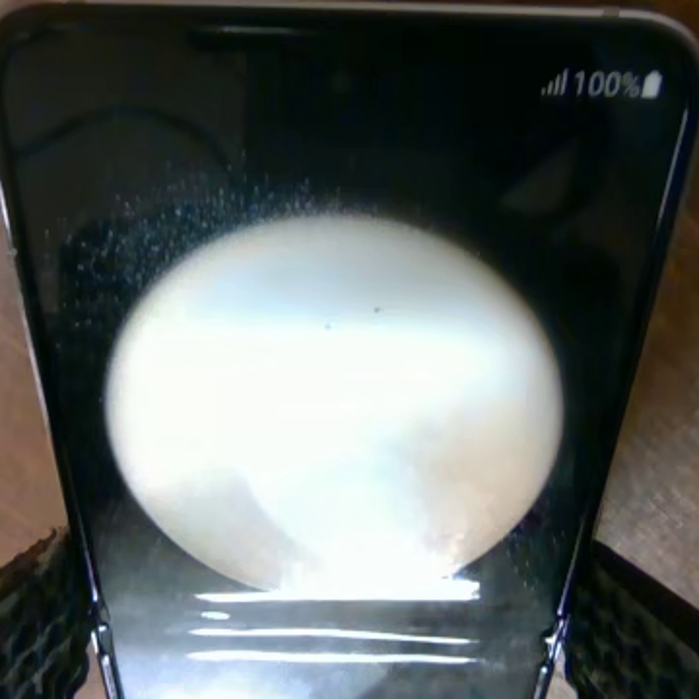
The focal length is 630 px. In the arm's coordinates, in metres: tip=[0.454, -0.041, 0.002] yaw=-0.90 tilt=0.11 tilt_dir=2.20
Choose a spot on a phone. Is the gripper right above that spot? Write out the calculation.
Phone: at (342, 195)
Spot straight below the gripper: (334, 573)
Offset right in the picture ≈ 0.001 m
Offset up in the picture ≈ 0.058 m
Picture right, in the arm's axes = (cos(yaw), sin(yaw)) = (cos(-0.90), sin(-0.90)) = (0.622, -0.783)
Picture up, in the arm's axes = (-sin(yaw), cos(yaw)) = (0.783, 0.622)
Move = offset right · picture right + offset up · picture up = 0.001 · (0.622, -0.783) + 0.058 · (0.783, 0.622) = (0.046, 0.035) m
Target = tip + move = (0.454, -0.041) + (0.046, 0.035) = (0.500, -0.006) m
Length of the move = √(0.046² + 0.035²) = 0.058 m
Lined up (within 0.02 m)? 0.058 ≥ 0.02, so no
